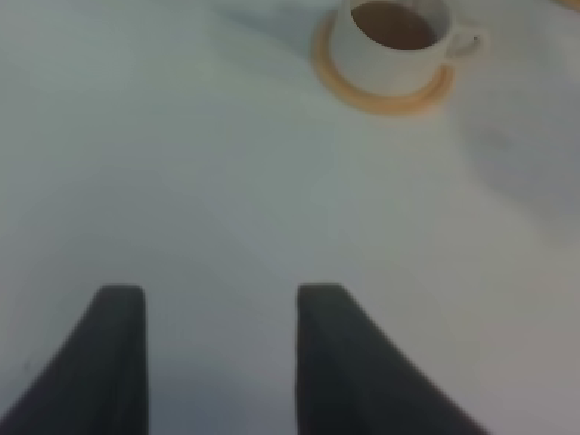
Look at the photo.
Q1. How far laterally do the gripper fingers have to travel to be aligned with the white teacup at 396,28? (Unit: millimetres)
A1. right 97

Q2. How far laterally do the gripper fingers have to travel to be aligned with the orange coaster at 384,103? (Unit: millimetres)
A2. right 90

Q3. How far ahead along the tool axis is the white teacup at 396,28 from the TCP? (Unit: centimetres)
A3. 33.2

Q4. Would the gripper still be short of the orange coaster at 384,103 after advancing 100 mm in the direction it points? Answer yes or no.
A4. Yes.

